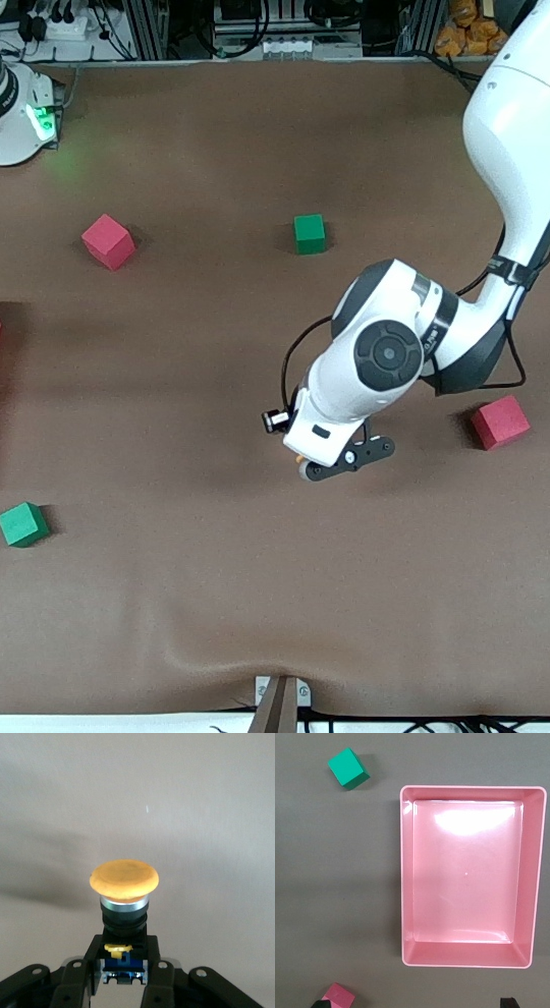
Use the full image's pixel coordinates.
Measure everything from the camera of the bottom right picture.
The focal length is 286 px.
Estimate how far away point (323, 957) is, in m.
0.651
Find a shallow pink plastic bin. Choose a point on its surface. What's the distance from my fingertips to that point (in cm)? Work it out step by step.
Where the fingertips would meet: at (416, 1002), depth ≈ 16.4 cm
Shallow pink plastic bin: at (534, 874), depth ≈ 51.0 cm
Forward = object depth - fingertip depth = 51.0 - 16.4 = 34.6 cm
Right of the fingertips ≈ 18.8 cm
Down from the fingertips ≈ -10.2 cm
Total distance = √(forward² + right² + down²) = √(34.6² + 18.8² + (-10.2)²) = 40.7 cm
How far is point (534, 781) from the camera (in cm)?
55.0
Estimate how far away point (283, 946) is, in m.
0.648
